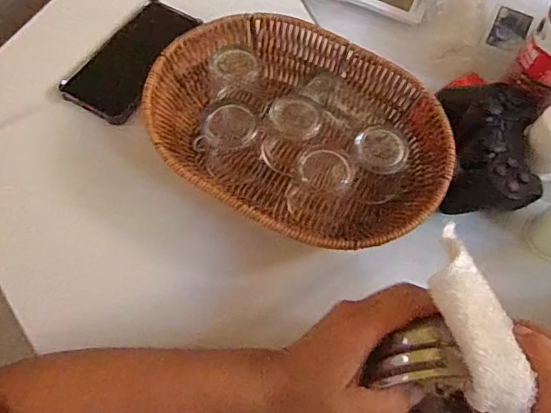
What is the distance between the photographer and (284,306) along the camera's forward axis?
0.39m

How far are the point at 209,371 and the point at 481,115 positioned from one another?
12.86 inches

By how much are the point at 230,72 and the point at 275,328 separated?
23.0 cm

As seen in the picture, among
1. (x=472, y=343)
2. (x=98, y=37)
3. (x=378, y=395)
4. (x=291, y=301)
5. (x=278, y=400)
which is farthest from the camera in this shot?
(x=98, y=37)

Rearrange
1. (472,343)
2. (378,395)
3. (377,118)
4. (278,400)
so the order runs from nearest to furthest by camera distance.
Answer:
1. (472,343)
2. (378,395)
3. (278,400)
4. (377,118)

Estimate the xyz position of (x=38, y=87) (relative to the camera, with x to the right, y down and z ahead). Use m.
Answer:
(-0.242, -0.123, 0.492)

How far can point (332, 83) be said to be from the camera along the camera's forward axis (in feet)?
1.53

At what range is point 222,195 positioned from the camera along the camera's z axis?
37.1cm

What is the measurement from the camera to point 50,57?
503mm

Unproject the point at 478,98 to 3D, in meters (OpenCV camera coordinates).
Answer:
(0.194, -0.103, 0.436)

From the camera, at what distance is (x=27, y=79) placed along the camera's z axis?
1.611 ft

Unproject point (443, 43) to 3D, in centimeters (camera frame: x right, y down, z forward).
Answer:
(18.2, -17.7, 49.3)

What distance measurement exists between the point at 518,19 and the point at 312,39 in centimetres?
25.3

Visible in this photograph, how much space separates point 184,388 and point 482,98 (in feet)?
1.18

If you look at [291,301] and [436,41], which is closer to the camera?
[291,301]

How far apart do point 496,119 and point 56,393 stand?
42.0cm

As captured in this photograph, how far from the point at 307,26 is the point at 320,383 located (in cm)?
33.0

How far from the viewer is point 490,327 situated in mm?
239

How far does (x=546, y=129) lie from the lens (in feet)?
1.34

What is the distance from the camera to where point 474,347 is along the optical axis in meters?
0.23

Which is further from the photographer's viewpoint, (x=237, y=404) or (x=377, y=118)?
(x=377, y=118)

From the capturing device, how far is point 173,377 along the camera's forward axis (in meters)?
0.32

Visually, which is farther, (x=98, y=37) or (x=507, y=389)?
(x=98, y=37)
